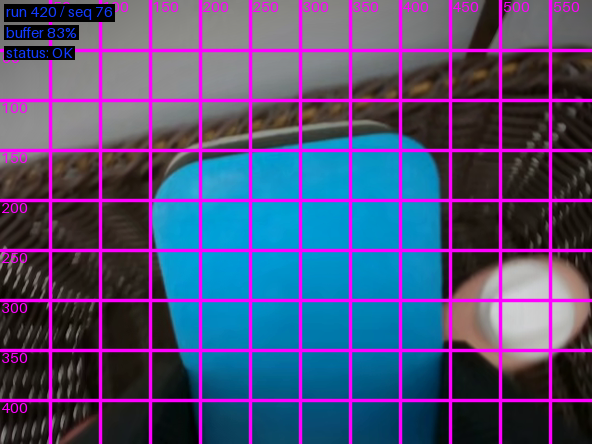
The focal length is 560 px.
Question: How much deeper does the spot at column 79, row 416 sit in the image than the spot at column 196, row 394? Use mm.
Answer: Approximately 168 millimeters.

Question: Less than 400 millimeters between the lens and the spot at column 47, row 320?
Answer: Yes.

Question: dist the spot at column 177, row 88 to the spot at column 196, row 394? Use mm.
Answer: ~197 millimeters

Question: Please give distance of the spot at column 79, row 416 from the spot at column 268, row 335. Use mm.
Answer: approx 209 millimeters

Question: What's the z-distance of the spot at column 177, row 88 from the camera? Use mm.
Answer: 273 millimeters or so.

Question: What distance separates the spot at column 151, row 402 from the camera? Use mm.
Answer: I'd estimate 93 millimeters.

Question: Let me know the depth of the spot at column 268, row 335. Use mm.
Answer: I'd estimate 107 millimeters.

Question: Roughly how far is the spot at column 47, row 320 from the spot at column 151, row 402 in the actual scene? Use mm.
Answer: 206 millimeters or so.

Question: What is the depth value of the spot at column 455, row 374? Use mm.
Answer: Depth: 108 millimeters.

